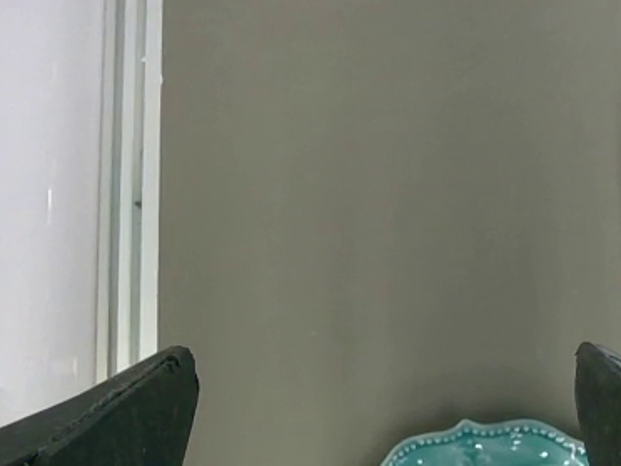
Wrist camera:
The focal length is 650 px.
Camera distance of the spot at <466, 37>? Roughly is fine. Answer in a sentence.

Looking through the camera, the spot at <466, 37> is about 0.41 m away.

how far is the spot at <149, 278> from the spot at <376, 379> in real life
Roughly is fine. Answer in a sentence.

A straight line from the spot at <376, 379> to the spot at <149, 278> would be 0.18 m long.

How far from the camera would you say the spot at <388, 346> is? Roughly is fine. Answer in a sentence.

Measured from the camera, the spot at <388, 346> is 0.39 m away.

Please tell me the depth of the spot at <0, 299> as seen from the camera. Roughly is fine. Tell me briefly.

The depth at the spot at <0, 299> is 0.44 m.

depth check: the spot at <409, 421> beyond the spot at <149, 278>? (Y/N)

N

